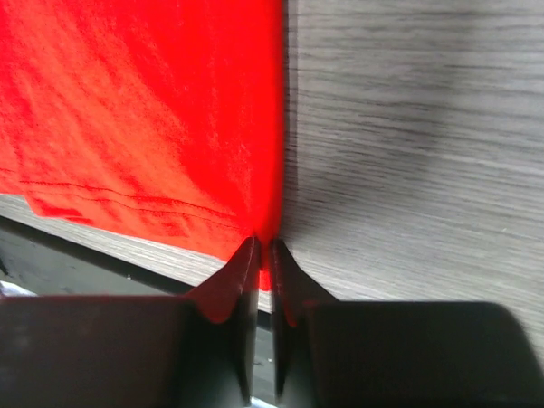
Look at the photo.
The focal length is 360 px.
[request] Is the spot at pixel (x=535, y=84) less than 20 centimetres out from the lens?
[A] No
[B] Yes
[reply] [B]
[request] Which is at less depth: the spot at pixel (x=300, y=258) or the spot at pixel (x=433, y=196)?
[A] the spot at pixel (x=433, y=196)
[B] the spot at pixel (x=300, y=258)
[reply] [A]
[request] distance from camera to the spot at pixel (x=414, y=297)?
[A] 14.1 centimetres
[B] 6.4 centimetres
[reply] [A]
